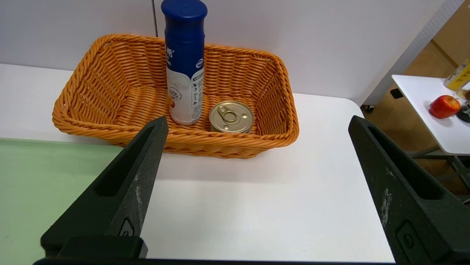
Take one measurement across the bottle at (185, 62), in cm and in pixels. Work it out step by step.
Real size ≈ 4.5 cm
Edges: (166, 62), (203, 62)
Size in pixels = 203 - 166 = 37 px
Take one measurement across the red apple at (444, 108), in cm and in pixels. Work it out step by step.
Real size ≈ 8.2 cm
Edges: (439, 97), (449, 116)
Size in pixels = √((449 - 439)² + (116 - 97)²) = 21 px
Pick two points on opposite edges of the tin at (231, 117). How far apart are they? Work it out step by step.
Real size ≈ 6.6 cm
Edges: (209, 117), (253, 117)
Size in pixels = 253 - 209 = 44 px
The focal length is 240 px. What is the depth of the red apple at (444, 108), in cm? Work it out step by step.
Depth = focal length · real size / size in pixels = 240 · 8.2 / 21 = 93.7 cm
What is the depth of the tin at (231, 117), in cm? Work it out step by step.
Depth = focal length · real size / size in pixels = 240 · 6.6 / 44 = 36.0 cm
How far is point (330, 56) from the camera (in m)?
0.43
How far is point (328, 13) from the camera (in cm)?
37.3
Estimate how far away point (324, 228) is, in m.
0.33
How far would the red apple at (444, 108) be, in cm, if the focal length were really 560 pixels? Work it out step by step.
Depth = focal length · real size / size in pixels = 560 · 8.2 / 21 = 218.7 cm
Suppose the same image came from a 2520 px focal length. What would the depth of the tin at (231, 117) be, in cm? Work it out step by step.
Depth = focal length · real size / size in pixels = 2520 · 6.6 / 44 = 378.0 cm
